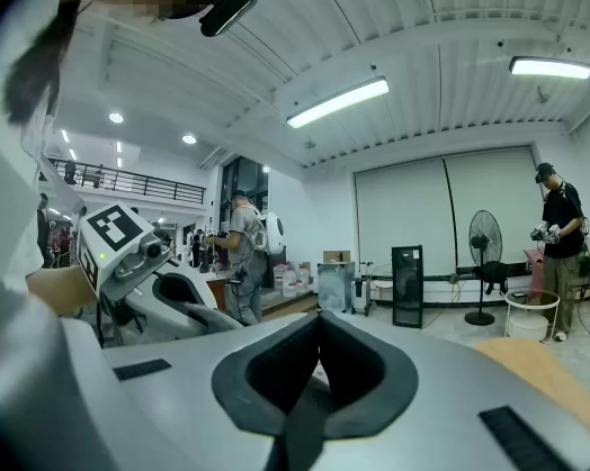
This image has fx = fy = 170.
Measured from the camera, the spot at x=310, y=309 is 274 cm away.
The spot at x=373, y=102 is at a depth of 177 cm.
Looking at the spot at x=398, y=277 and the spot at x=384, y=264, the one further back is the spot at x=384, y=264.
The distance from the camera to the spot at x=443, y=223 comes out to 225 cm.
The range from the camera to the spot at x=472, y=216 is 191 cm.
